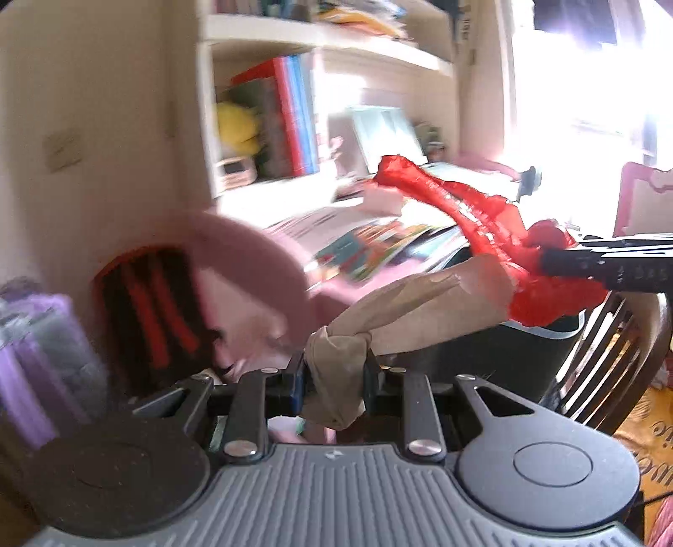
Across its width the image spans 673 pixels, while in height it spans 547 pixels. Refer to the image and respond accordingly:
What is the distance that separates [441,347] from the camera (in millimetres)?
406

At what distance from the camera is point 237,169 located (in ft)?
1.995

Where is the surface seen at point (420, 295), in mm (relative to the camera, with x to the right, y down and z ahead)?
(37, 6, 133)

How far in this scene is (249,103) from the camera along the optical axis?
60.0 cm

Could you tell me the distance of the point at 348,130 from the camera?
0.904 m

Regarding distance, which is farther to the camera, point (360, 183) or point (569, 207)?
point (569, 207)

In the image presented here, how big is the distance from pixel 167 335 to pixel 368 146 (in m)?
0.774

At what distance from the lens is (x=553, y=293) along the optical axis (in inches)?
6.55

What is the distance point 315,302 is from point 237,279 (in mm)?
241

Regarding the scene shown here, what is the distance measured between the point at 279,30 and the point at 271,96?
165 mm

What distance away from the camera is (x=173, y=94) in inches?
22.76

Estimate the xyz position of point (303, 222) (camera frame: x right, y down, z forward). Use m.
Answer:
(-0.061, -0.114, 0.607)

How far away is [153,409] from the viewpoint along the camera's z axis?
0.238ft

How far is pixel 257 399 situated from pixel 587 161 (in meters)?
3.009

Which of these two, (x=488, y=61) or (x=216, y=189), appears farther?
(x=488, y=61)

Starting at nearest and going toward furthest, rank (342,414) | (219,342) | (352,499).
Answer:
1. (352,499)
2. (342,414)
3. (219,342)

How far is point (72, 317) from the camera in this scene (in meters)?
0.450

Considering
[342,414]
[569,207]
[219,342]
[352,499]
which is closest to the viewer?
[352,499]

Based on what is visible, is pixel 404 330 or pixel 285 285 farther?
pixel 285 285

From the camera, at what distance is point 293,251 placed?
0.414 metres

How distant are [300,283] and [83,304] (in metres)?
0.576

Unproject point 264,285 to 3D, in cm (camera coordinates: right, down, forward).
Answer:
(-11.4, 0.8, 50.2)

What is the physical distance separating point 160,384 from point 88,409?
20.0 centimetres
